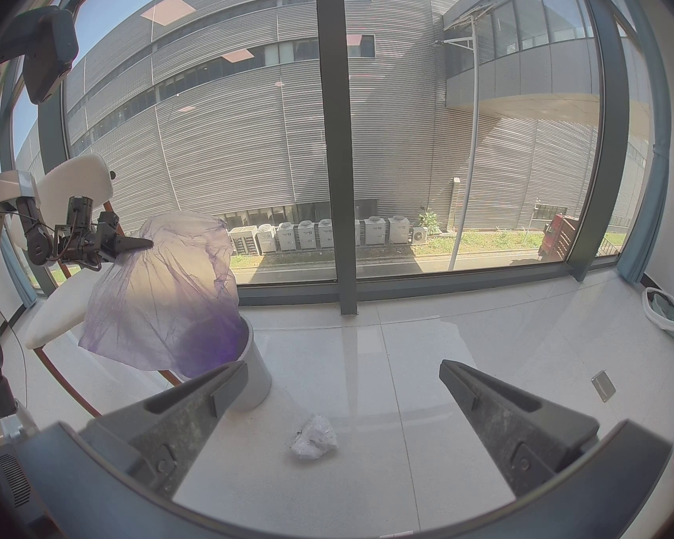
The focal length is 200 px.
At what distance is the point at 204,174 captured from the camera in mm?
664

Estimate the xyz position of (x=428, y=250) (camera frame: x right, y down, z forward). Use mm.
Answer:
(397, -79, 842)

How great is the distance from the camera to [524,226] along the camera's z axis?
75.2 cm

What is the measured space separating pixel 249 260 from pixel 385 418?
79.7 centimetres

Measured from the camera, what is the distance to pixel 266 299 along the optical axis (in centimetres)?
86.9

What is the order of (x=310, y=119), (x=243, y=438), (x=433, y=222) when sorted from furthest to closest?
1. (x=433, y=222)
2. (x=310, y=119)
3. (x=243, y=438)

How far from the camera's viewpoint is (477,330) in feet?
2.165

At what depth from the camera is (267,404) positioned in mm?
532

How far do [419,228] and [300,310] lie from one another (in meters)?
0.598

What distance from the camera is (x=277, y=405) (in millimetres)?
529

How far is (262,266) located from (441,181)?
82.3 cm

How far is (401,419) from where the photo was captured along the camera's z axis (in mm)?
465

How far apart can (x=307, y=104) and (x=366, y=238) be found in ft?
1.741

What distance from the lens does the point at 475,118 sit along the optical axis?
529 mm

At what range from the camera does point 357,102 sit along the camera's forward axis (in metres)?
0.533

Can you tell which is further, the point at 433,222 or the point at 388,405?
the point at 433,222

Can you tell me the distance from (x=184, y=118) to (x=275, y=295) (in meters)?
0.789

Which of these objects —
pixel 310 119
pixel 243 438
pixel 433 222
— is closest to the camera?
pixel 243 438

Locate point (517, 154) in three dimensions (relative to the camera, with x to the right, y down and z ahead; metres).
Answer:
(0.732, -0.467, 0.584)

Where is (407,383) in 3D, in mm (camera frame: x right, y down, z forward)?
(208, 341, 549)

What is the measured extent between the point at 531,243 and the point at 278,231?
1236 millimetres

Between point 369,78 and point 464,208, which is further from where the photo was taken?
point 464,208

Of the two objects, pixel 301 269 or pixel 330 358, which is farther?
pixel 301 269
